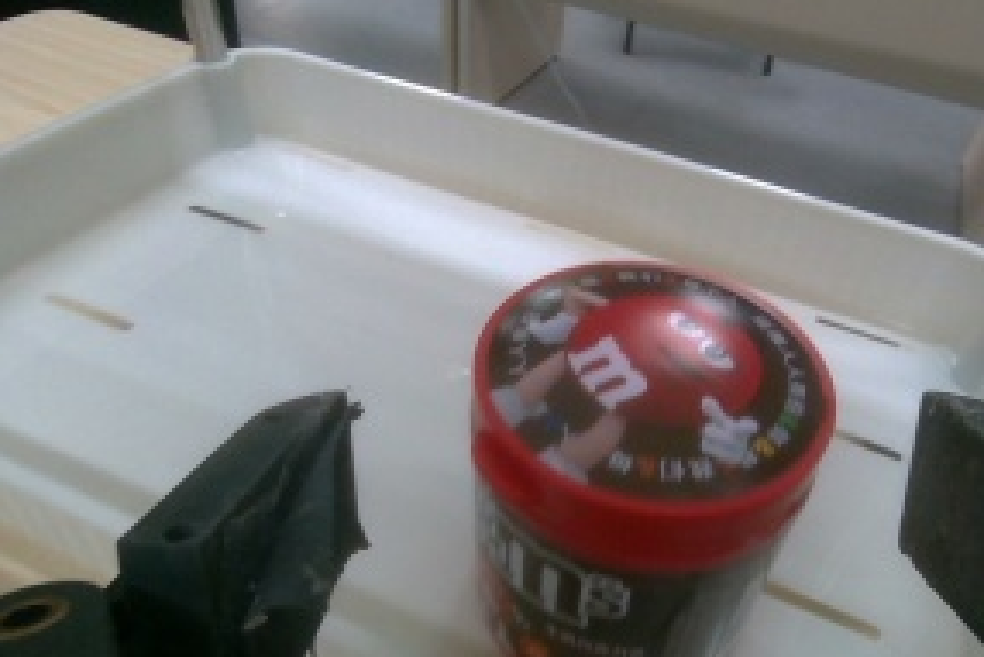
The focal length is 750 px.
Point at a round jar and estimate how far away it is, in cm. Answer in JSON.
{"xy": [641, 486], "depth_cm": 11.3}
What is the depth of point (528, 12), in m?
1.92
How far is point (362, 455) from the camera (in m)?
0.21
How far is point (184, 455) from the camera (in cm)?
20.4
